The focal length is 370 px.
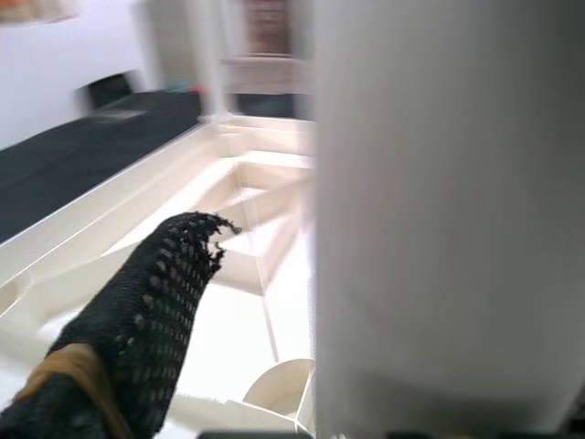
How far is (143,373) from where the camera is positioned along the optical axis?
66mm

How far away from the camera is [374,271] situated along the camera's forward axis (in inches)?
2.54

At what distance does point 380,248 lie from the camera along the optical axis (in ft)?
0.204

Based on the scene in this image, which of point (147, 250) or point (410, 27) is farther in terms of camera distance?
point (147, 250)

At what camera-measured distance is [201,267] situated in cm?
8.4

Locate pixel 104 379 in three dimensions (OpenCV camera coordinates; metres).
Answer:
(-0.031, 0.027, 0.062)

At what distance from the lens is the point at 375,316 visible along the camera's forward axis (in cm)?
6.8

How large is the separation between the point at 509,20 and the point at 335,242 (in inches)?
1.63

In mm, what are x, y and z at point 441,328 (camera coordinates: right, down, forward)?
(26, 20, 65)

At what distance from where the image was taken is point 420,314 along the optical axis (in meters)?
0.064

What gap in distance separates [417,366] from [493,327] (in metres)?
0.016

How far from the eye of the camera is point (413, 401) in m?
0.073

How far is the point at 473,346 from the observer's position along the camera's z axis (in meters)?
0.065

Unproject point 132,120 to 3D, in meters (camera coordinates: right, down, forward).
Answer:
(-0.344, -0.207, 0.806)

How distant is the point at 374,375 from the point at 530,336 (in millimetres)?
29

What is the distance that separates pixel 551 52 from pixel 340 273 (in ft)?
0.149

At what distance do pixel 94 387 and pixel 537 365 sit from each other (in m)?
0.075

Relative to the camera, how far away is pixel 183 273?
3.04 inches

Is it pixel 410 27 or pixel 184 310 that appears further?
pixel 184 310
